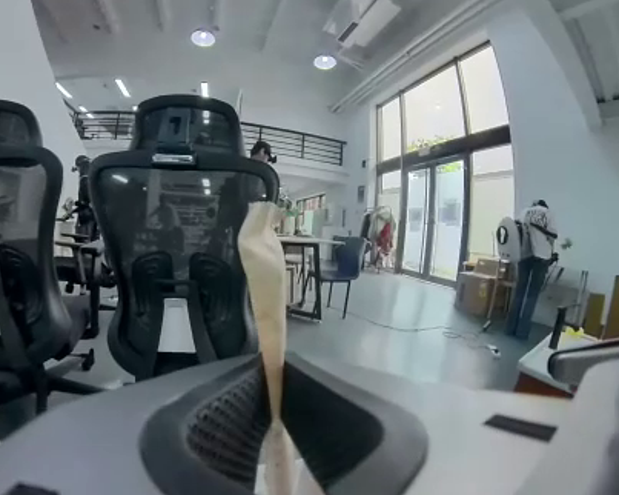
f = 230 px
Looking at point (x=198, y=196) and point (x=389, y=326), the one further back is point (x=389, y=326).
Judging by eye, point (x=215, y=209) is 0.55 m from the camera.
The depth at point (x=117, y=320) is 0.53 m.
Point (x=71, y=102) is at a depth of 3.27 m.
